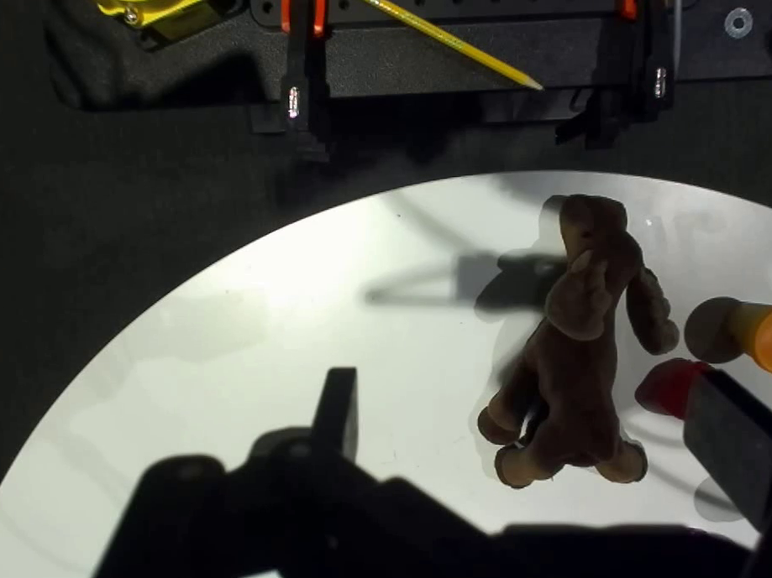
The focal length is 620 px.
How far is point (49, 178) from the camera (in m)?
1.151
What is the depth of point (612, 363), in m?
0.414
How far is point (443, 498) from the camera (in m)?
0.493
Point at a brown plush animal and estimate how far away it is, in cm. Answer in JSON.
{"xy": [564, 370], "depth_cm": 41.4}
